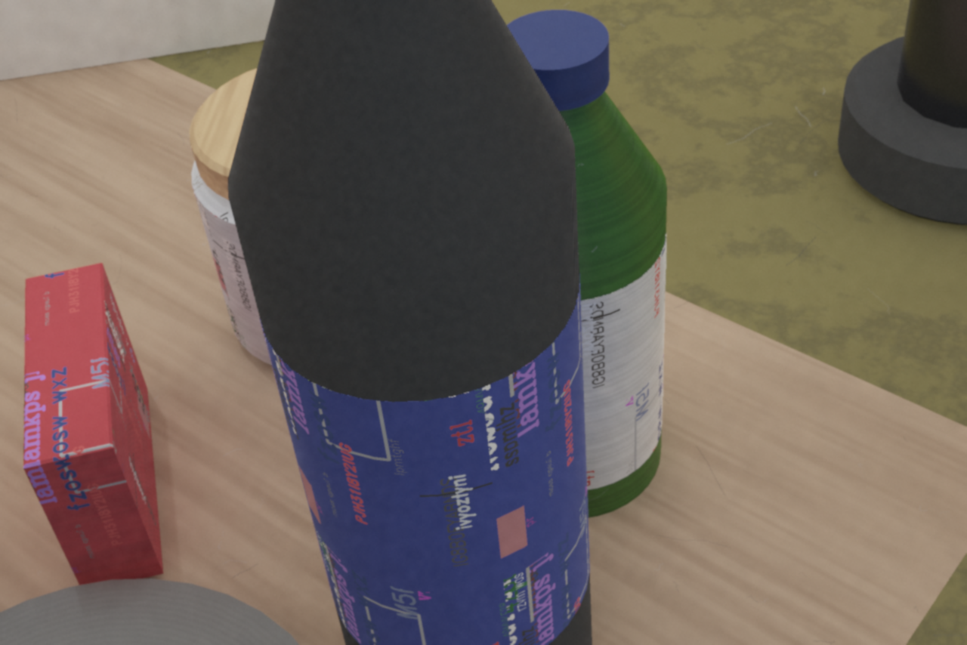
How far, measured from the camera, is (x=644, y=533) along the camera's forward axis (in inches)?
17.51

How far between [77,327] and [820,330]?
0.884 feet

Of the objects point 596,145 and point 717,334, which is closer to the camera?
point 596,145

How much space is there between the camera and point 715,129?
0.60 m

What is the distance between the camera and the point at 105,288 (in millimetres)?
460

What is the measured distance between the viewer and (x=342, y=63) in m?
0.25

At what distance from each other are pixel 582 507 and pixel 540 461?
1.68 inches

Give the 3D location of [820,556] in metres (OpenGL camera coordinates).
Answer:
(0.109, -0.076, -0.433)

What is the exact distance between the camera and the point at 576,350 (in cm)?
31.6

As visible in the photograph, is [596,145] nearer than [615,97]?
Yes

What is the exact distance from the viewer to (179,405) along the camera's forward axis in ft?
1.65

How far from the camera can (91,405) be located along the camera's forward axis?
416 mm

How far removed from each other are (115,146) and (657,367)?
322mm

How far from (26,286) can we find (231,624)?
0.14 meters

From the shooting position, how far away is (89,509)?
41.8cm

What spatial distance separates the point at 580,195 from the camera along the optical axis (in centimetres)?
36.7

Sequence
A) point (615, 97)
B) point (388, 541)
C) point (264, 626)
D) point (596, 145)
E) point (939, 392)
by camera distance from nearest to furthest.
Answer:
point (388, 541)
point (596, 145)
point (264, 626)
point (939, 392)
point (615, 97)

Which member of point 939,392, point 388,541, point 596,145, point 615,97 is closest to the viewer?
point 388,541

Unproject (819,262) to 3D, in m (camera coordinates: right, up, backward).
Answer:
(0.134, 0.024, -0.535)

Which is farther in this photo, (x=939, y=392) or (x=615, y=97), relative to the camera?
(x=615, y=97)

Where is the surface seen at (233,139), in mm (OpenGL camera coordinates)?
(-86, 63, -462)

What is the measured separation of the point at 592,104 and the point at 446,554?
128 millimetres
